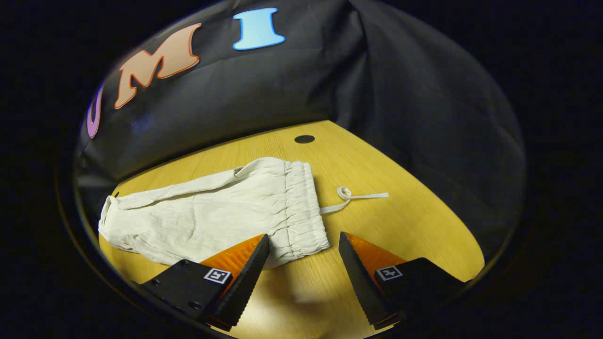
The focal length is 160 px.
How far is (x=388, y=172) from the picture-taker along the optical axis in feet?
0.806

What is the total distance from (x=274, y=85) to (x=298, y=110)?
0.132 meters

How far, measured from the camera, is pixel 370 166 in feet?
0.863

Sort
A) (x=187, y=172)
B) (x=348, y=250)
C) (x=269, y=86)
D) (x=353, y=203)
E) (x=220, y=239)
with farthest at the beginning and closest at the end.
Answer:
1. (x=269, y=86)
2. (x=187, y=172)
3. (x=353, y=203)
4. (x=220, y=239)
5. (x=348, y=250)

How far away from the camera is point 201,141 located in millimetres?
431

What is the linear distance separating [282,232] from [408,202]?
0.184 metres

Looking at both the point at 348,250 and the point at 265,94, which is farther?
the point at 265,94

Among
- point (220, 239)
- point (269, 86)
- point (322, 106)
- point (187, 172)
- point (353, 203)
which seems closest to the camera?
point (220, 239)

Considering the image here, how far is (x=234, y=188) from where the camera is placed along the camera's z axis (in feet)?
0.701

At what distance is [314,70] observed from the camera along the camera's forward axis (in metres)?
0.412

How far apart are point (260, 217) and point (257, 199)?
1.23 inches

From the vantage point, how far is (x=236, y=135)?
468 mm

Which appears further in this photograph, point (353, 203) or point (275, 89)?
point (275, 89)

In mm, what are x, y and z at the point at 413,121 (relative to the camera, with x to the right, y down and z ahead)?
(385, -204, 391)

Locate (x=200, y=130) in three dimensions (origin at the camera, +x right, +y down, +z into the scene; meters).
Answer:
(-0.345, -0.164, 0.410)

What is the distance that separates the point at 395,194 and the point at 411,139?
38.1cm

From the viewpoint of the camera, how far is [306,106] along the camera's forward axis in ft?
1.606

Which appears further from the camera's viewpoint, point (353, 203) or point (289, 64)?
point (289, 64)

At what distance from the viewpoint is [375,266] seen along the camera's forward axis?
0.073 metres

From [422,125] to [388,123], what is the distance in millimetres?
152

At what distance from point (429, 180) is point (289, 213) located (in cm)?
52.0

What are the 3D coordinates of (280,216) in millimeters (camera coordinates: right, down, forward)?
(-25, 55, 163)

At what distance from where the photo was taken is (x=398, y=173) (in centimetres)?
23.7
